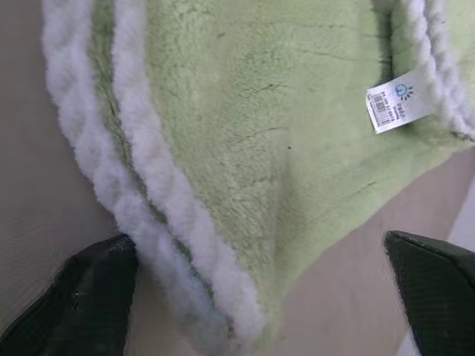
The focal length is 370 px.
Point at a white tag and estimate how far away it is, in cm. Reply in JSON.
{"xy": [394, 102], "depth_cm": 19.9}
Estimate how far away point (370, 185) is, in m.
0.188
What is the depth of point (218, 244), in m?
0.082
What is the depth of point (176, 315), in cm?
8.6
